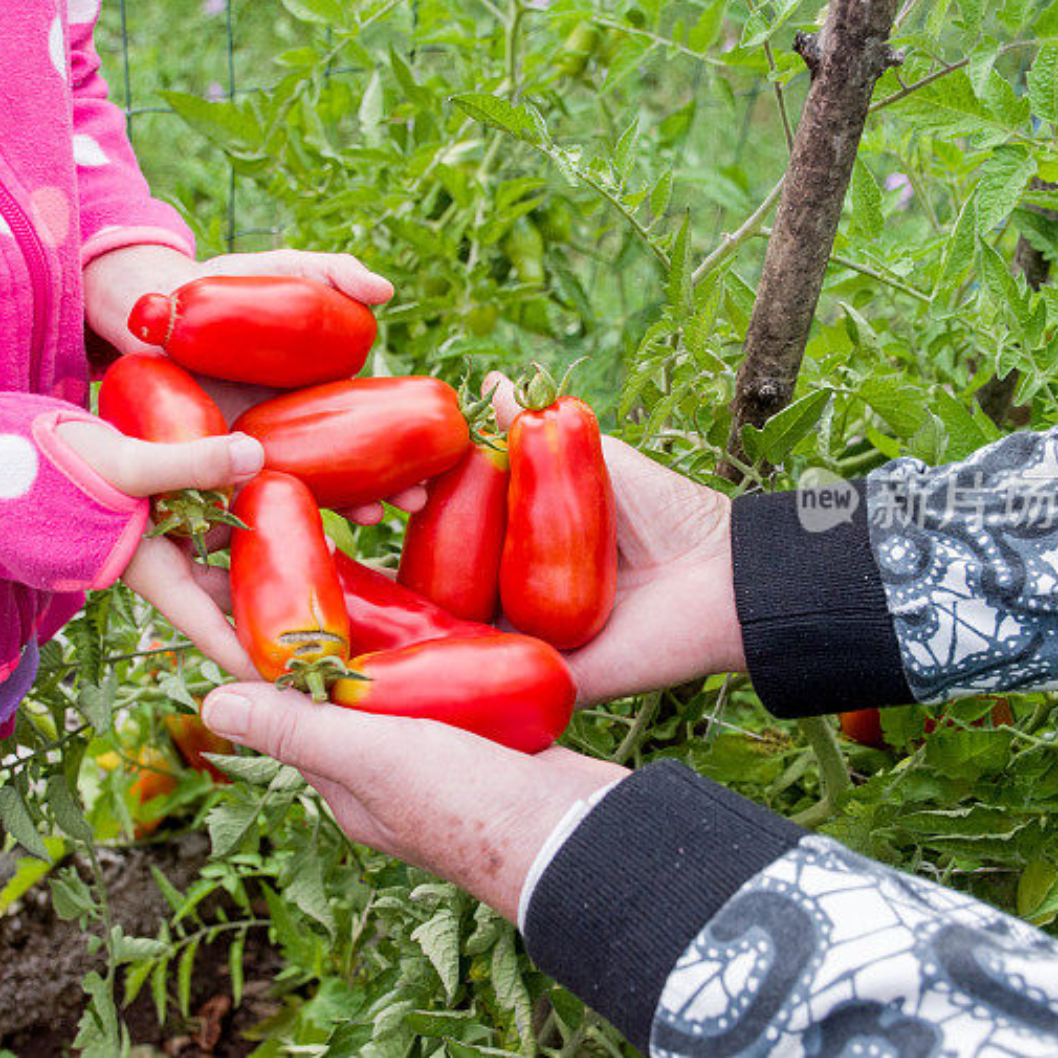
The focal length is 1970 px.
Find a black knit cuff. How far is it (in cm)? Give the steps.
Location: (646, 887)
Edges: (562, 983), (728, 790)
Apparent size = sqrt((728 - 562)**2 + (983 - 790)**2) = 255 px
Actual size ~ 9.1 cm
Distance from the camera = focal length * actual size / apparent size = 1970 * 9.1 / 255 = 70.3 cm
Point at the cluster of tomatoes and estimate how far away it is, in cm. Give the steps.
Location: (363, 457)
Edges: (137, 306), (572, 679)
Apparent size = sqrt((572 - 137)**2 + (679 - 306)**2) = 573 px
Actual size ~ 24.2 cm
Distance from the camera = focal length * actual size / apparent size = 1970 * 24.2 / 573 = 83.2 cm
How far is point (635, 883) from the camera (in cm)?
70.1
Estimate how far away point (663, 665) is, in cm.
87.3
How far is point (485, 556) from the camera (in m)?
0.867
